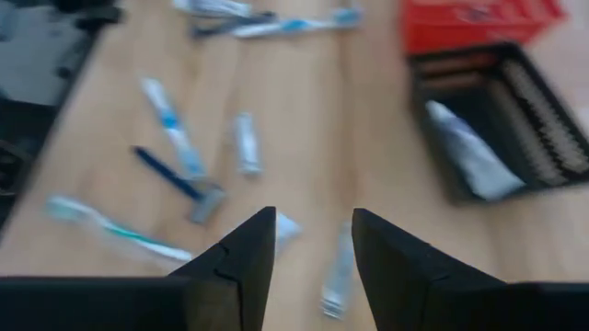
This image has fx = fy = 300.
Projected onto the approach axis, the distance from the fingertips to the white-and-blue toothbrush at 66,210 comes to sixteen centimetres.
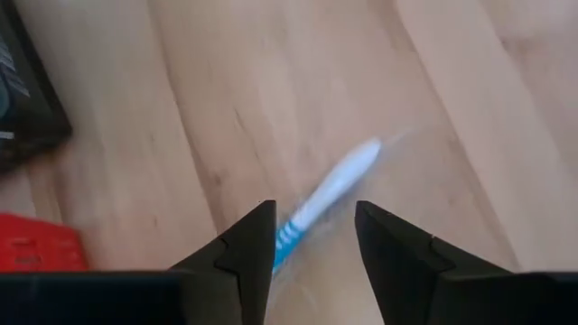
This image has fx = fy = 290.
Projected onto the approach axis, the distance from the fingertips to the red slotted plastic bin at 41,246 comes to one centimetre.
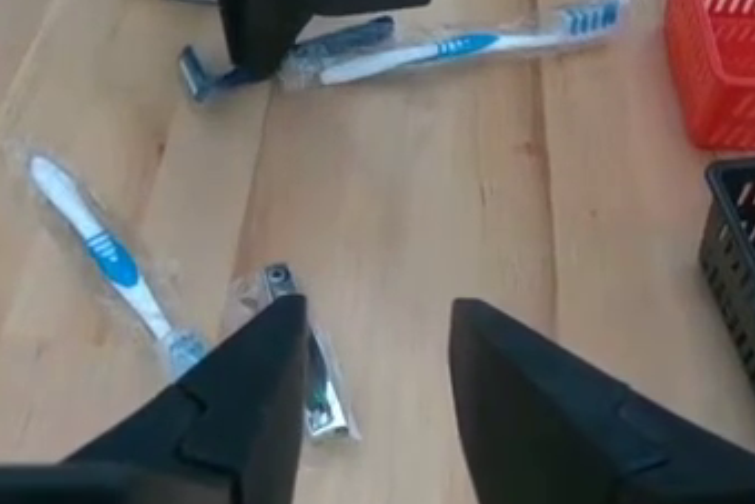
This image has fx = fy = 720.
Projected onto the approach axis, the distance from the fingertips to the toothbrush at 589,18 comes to twenty-nine centimetres.
